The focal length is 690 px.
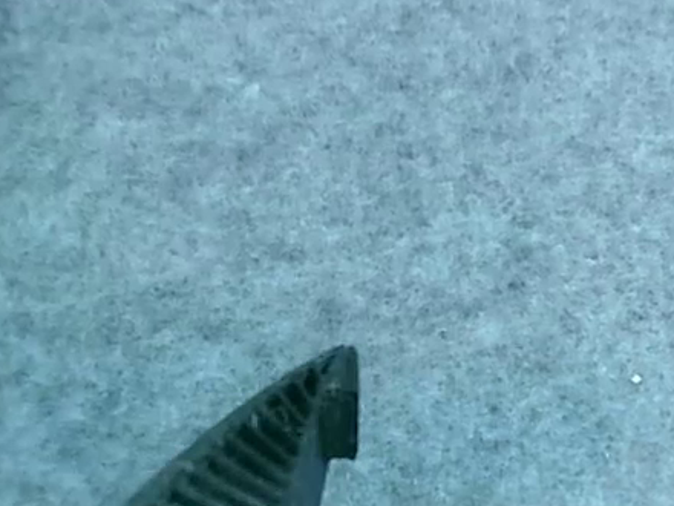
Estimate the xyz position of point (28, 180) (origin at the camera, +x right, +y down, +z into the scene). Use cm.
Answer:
(-6.7, -1.6, 15.9)

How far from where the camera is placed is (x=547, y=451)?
0.468 ft

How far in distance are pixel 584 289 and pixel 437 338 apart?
0.116ft

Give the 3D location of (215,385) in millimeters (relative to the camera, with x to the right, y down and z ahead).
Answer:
(-25, 27, 147)

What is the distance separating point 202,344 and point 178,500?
5.9 centimetres

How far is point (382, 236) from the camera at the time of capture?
0.507 feet

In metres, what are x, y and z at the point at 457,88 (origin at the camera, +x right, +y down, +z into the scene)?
(0.029, -0.040, 0.163)

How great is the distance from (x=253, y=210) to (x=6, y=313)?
0.05 metres

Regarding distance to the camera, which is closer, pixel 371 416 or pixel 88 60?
pixel 371 416

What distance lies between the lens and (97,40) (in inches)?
6.57

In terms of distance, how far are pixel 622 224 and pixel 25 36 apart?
0.473 ft

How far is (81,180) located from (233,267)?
0.04m

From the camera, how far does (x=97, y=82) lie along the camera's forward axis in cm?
16.4

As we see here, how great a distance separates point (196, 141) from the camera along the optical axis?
0.16 meters

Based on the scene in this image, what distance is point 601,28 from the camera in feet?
0.55

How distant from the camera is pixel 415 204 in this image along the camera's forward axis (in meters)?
0.16

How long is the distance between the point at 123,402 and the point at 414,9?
0.366 feet

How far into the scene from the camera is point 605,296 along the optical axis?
15.0 centimetres

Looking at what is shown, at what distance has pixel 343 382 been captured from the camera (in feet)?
0.39
